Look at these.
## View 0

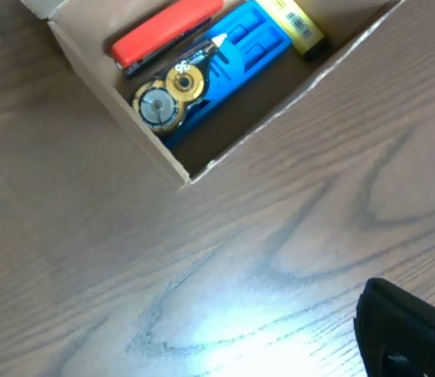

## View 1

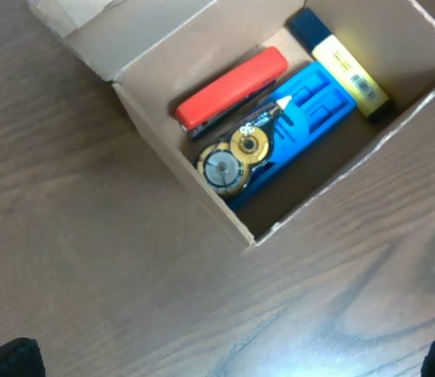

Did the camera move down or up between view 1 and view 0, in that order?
Down.
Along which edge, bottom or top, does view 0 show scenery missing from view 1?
Bottom.
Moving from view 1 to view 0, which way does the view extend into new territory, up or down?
Down.
